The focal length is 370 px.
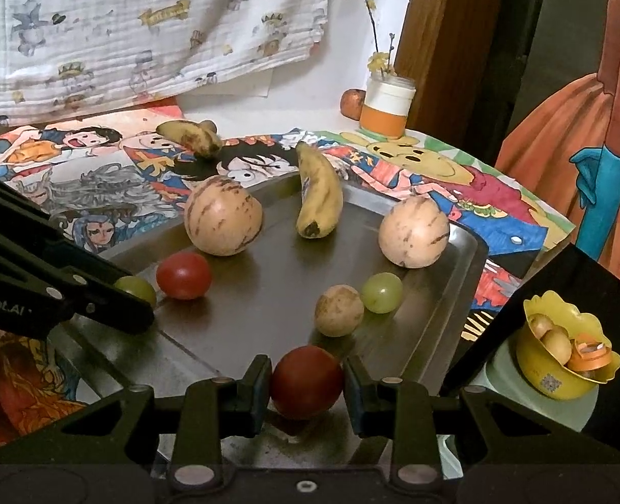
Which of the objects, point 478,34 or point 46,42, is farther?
point 478,34

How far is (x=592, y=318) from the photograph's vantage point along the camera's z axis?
574mm

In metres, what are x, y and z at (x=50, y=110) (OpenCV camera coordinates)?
(-0.340, -0.193, 0.392)

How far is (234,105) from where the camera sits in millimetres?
601

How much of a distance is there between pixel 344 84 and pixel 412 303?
59.8cm

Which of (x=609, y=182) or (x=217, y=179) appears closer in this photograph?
(x=217, y=179)

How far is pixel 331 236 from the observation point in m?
0.30

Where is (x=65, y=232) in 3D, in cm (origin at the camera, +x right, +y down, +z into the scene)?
(-17.5, -1.6, 23.3)

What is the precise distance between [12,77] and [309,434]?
19.95 inches

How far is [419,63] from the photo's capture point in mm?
627

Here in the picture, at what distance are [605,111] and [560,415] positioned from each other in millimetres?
572

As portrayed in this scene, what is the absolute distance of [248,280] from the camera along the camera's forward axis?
9.50 inches

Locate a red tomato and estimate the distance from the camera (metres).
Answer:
(308,378), 0.132 metres

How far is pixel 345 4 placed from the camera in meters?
0.60

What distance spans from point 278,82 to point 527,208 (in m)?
0.46

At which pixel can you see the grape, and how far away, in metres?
[136,288], 0.183 metres

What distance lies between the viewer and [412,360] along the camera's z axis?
197 mm

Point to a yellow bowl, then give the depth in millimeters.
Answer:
(566,355), 501 millimeters

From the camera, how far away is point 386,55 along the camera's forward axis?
52.0 centimetres

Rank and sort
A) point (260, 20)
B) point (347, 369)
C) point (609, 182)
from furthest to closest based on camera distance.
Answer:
point (609, 182), point (260, 20), point (347, 369)
